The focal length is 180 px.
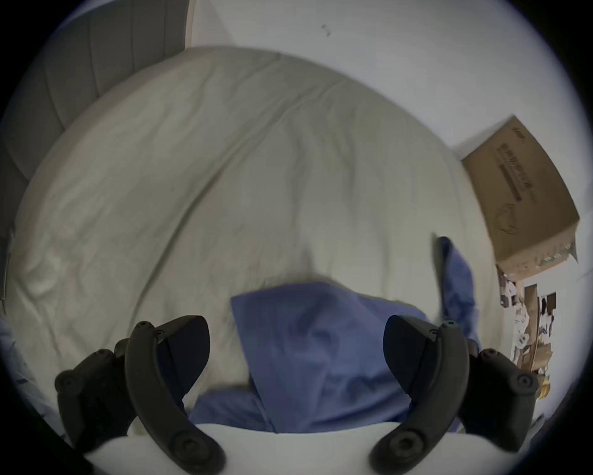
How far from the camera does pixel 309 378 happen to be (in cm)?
12.2

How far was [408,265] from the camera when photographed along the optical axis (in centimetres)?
20.3

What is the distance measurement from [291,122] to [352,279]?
238 millimetres

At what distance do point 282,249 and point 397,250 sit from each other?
0.149 meters

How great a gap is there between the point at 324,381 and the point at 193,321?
0.130 m

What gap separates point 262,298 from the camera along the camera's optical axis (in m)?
0.138

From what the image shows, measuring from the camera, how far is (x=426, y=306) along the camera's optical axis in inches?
7.53

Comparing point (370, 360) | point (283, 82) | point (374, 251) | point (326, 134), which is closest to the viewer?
point (370, 360)

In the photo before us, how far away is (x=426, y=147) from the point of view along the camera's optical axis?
0.424 meters

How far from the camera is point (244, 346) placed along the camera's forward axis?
0.392 feet

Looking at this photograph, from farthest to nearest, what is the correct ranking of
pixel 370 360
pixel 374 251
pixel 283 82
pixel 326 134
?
pixel 283 82
pixel 326 134
pixel 374 251
pixel 370 360

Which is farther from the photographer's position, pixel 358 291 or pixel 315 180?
pixel 315 180

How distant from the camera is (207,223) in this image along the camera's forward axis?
146mm

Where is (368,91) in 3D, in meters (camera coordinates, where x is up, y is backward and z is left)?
(0.532, -0.466, -0.261)

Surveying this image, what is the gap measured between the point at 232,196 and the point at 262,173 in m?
0.044

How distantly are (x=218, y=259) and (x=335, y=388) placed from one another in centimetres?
16.2

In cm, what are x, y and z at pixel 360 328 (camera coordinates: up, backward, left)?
(-8.8, -15.0, -6.2)

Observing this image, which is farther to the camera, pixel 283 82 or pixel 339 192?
pixel 283 82

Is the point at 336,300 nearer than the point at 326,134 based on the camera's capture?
Yes

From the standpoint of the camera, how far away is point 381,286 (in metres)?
0.178

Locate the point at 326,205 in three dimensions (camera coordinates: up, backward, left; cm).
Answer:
(3.5, -19.3, -3.3)

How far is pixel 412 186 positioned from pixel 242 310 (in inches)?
13.31

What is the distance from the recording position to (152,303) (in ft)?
0.350
